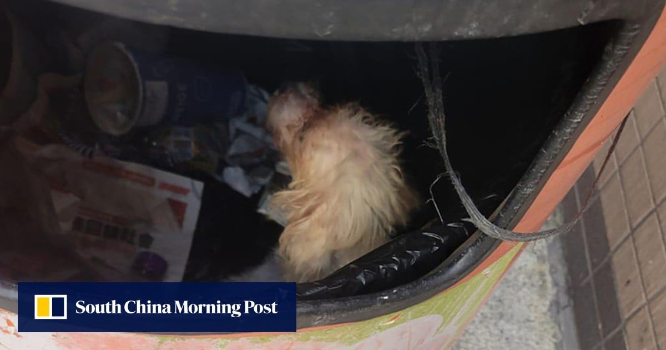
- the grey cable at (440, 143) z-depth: 35 inches.
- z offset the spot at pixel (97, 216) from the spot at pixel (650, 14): 22 inches.
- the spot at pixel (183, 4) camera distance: 27 inches.
